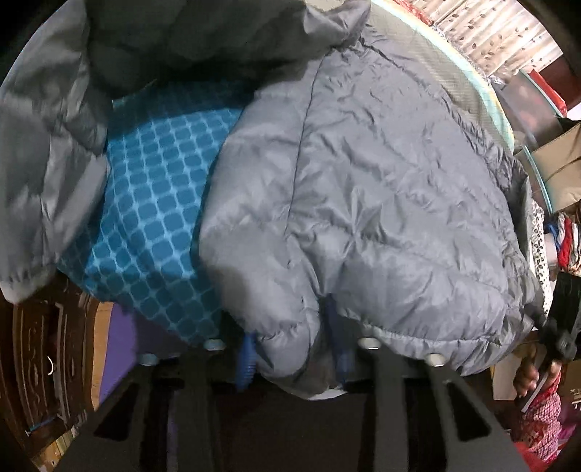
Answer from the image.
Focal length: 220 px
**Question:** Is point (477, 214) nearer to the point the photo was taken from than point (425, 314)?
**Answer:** no

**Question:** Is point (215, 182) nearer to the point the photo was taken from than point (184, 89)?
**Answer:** yes

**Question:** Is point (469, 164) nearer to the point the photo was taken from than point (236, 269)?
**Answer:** no

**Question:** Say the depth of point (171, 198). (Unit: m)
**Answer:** around 0.115 m

